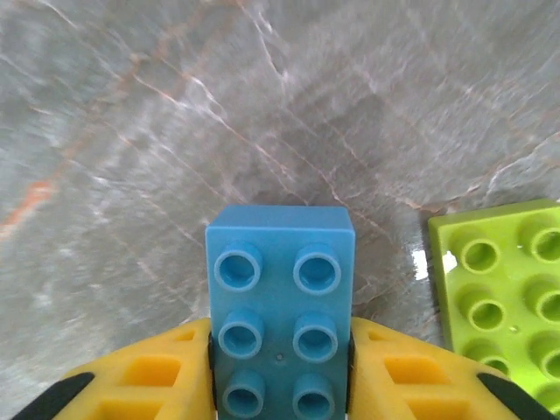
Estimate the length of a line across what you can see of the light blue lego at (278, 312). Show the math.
Actual size: about 3.2 cm
Edge pixels: (211, 312), (350, 312)
Size in pixels = 350 - 211 = 139 px
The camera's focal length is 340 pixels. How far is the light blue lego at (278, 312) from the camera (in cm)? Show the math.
Depth = focal length * actual size / size in pixels = 340 * 3.2 / 139 = 7.8 cm
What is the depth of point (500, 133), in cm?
8.9
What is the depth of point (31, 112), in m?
0.10
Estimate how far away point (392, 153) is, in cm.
9.4
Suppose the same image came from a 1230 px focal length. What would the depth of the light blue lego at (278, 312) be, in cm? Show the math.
Depth = focal length * actual size / size in pixels = 1230 * 3.2 / 139 = 28.3 cm
